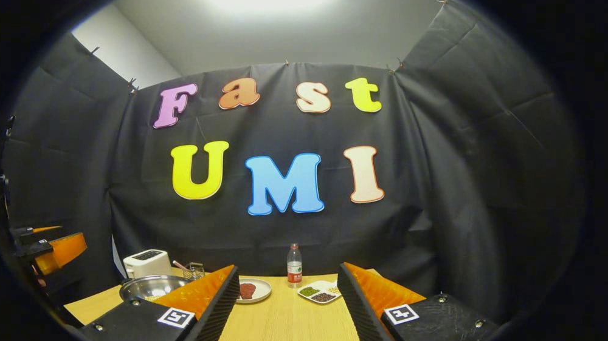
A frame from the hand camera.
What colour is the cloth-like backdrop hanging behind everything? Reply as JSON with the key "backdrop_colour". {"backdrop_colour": "black"}
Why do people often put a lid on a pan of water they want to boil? A lid keeps the heat in, so the water boils sooner.
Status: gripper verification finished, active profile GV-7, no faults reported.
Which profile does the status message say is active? The active profile is GV-7.
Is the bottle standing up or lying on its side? The bottle is standing upright.
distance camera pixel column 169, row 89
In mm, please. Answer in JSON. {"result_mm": 891}
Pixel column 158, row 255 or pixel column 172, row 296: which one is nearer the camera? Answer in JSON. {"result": "pixel column 172, row 296"}
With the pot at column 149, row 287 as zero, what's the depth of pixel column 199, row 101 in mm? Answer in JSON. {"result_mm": 583}
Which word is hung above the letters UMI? The word "Fast"
